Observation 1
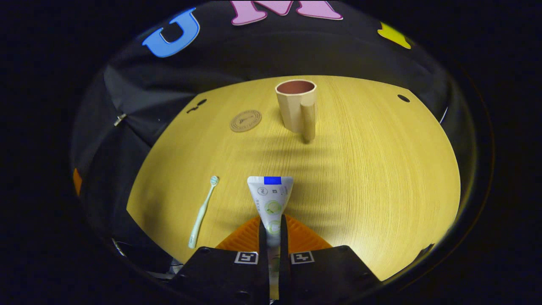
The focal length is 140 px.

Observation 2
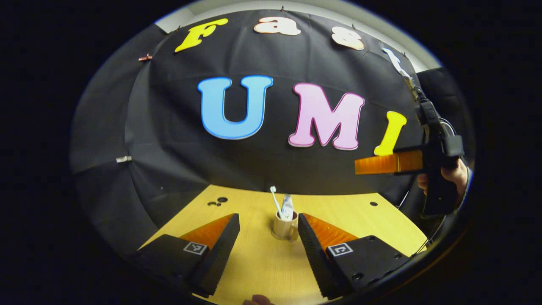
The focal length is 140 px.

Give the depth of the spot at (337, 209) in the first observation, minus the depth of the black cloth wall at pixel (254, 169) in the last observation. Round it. -50cm
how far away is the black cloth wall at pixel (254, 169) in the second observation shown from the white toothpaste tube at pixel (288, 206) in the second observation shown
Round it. about 30cm
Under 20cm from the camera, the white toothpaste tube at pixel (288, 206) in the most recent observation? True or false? false
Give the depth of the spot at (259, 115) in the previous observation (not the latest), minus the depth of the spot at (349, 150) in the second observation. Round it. -25cm
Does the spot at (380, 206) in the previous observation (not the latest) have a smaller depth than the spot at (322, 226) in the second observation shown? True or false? false
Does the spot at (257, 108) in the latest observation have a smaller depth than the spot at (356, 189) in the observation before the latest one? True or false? false
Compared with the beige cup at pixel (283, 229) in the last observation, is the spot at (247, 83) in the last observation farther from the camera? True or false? true
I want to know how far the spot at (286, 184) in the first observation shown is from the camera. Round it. about 14cm
